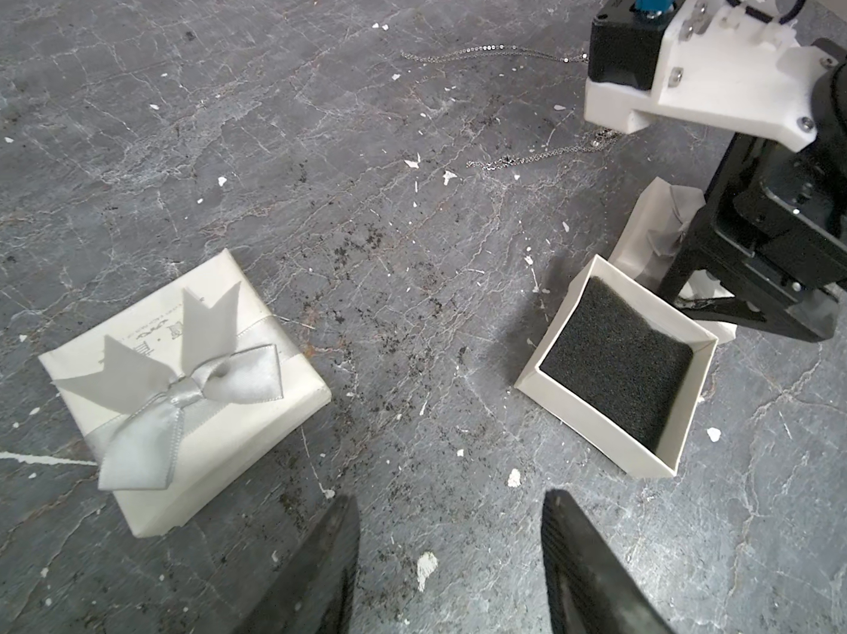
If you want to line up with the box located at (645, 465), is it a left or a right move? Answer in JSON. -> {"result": "right"}
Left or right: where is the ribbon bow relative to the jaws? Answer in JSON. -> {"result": "left"}
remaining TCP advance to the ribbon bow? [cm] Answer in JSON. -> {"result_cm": 4.8}
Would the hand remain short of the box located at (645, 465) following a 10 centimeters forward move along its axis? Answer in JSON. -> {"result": false}
